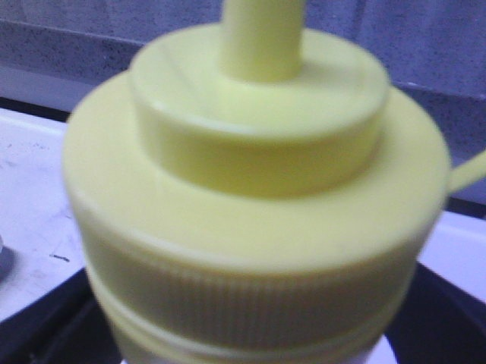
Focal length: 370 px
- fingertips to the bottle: 0.0 in to the right; 2.0 in up; 1.9 in back
